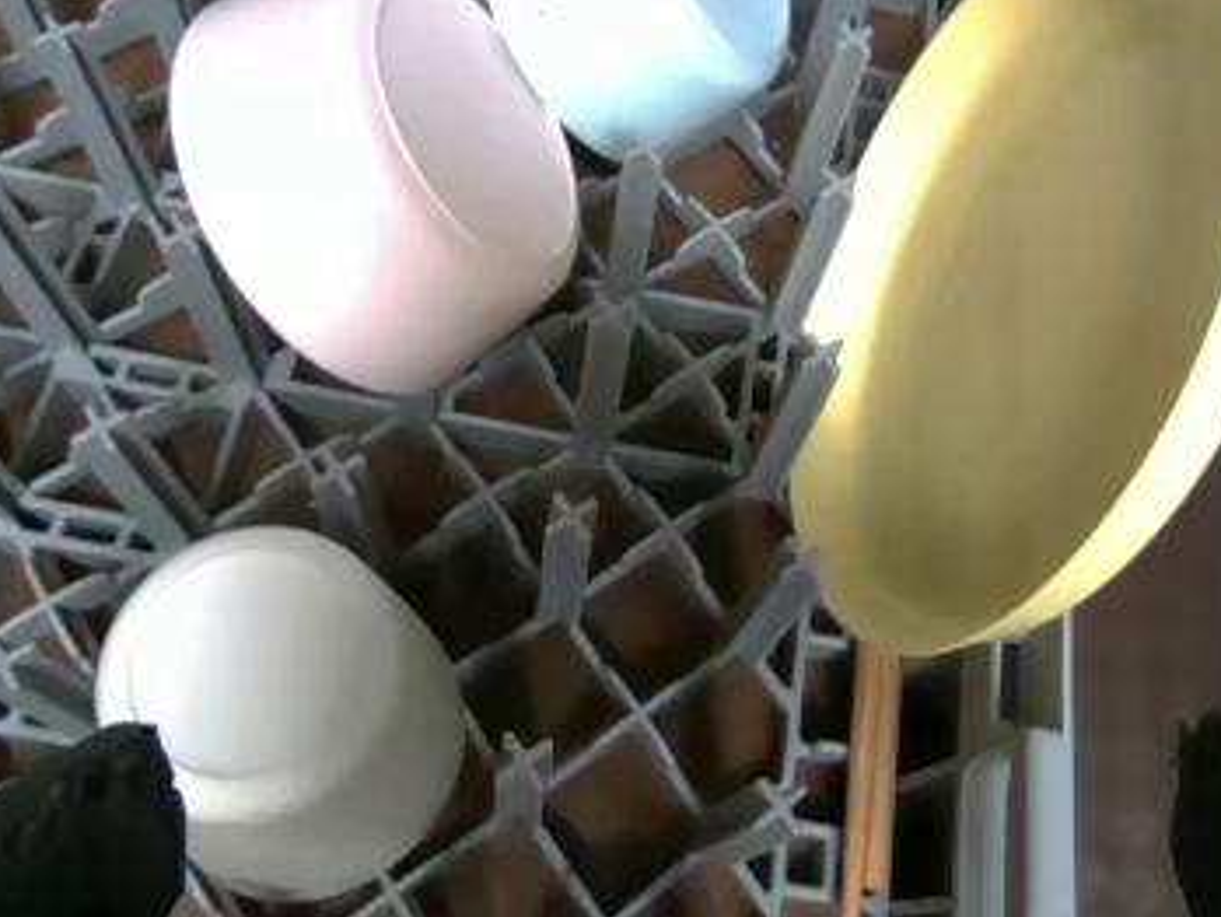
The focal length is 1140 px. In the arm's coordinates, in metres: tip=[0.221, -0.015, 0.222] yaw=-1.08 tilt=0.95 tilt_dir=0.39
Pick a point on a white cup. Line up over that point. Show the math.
White cup: pixel (285, 708)
Spot straight below the gripper: (537, 911)
Error right in the image: about -0.052 m
Error up in the image: about 0.029 m
Image right, in the arm's axes = (cos(yaw), sin(yaw)) = (cos(-1.08), sin(-1.08)) = (0.471, -0.882)
Image up, in the arm's axes = (-sin(yaw), cos(yaw)) = (0.882, 0.471)
Move = error right * image right + error up * image up = -0.052 * (0.471, -0.882) + 0.029 * (0.882, 0.471) = (0.001, 0.060) m
Target = tip + move = (0.221, -0.015) + (0.001, 0.060) = (0.222, 0.045) m
Length of the move = sqrt(0.001^2 + 0.060^2) = 0.060 m
Already lined up (within 0.02 m)? 0.060 >= 0.02, so no
